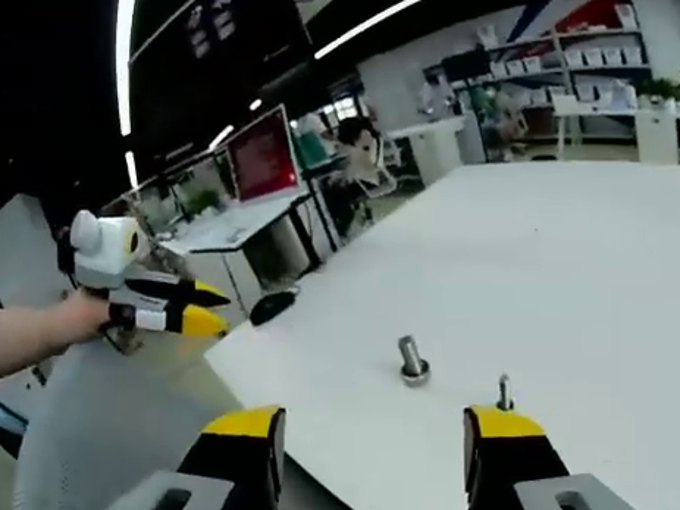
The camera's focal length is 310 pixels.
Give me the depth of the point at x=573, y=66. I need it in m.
3.275m.
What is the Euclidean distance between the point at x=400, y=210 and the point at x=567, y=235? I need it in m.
0.556m.
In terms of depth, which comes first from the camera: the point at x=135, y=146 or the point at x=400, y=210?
The point at x=400, y=210.
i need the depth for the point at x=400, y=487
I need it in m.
0.234m.
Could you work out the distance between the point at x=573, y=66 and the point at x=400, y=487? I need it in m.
5.846m.
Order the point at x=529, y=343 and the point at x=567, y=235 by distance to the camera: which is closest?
The point at x=529, y=343.
